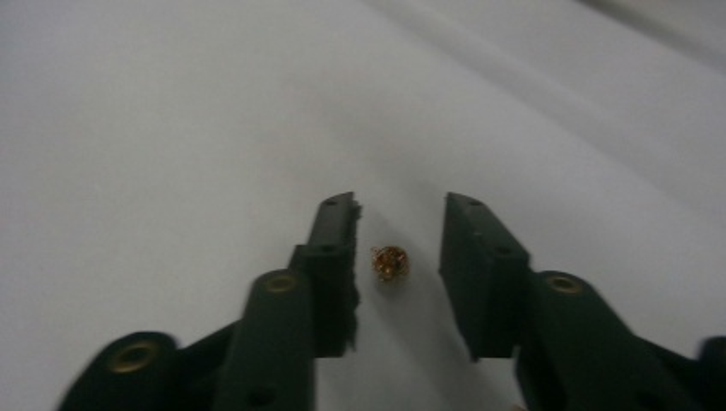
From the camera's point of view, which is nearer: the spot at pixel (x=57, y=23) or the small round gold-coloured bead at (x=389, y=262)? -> small round gold-coloured bead at (x=389, y=262)
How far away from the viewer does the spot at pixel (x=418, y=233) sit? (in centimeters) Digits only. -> 13.6
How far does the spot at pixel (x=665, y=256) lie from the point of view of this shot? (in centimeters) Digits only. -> 12.8
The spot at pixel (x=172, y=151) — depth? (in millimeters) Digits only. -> 154
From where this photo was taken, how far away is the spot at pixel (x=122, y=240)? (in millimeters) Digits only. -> 139
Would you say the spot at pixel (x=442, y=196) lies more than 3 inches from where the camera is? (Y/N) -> Y
